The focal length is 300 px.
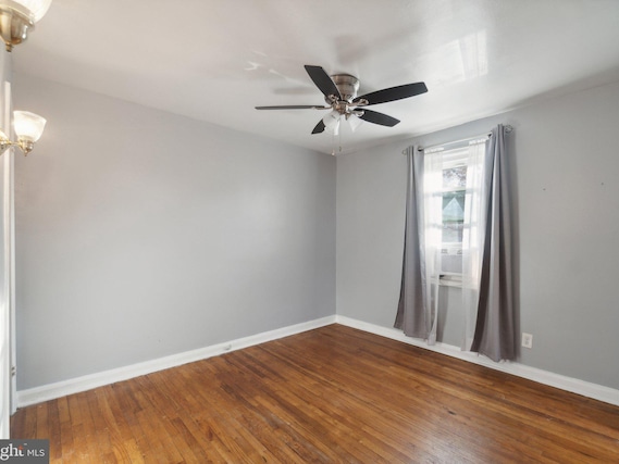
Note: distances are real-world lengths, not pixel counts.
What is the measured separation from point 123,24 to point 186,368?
2.82 metres

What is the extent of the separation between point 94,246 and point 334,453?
97.7 inches

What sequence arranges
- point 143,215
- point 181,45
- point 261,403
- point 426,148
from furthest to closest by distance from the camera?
point 426,148 > point 143,215 > point 261,403 > point 181,45

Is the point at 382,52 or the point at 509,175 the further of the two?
the point at 509,175

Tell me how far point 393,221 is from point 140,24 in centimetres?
309

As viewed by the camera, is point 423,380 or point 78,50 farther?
point 423,380

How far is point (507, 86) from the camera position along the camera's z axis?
91.5 inches

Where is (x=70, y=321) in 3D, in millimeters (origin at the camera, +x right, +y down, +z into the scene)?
(-1956, 732, 2531)

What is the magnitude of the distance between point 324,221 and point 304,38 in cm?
279

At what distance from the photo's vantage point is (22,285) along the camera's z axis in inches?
92.5

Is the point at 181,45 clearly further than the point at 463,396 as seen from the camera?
No

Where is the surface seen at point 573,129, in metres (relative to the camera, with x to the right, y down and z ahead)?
(2.24, -0.87, 2.42)

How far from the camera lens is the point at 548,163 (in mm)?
2554

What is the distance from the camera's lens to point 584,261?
2.37 meters

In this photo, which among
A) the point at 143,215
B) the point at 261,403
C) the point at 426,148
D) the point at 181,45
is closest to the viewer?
the point at 181,45

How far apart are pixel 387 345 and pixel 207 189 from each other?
2.77m

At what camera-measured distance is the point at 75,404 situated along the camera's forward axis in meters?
2.37

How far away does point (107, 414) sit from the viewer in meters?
2.25

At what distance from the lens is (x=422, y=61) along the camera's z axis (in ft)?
6.61

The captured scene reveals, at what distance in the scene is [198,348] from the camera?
3196 millimetres

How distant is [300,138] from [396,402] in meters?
3.01

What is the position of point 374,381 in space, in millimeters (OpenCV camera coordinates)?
(598, 1361, 2673)

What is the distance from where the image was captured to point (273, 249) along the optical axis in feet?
12.6
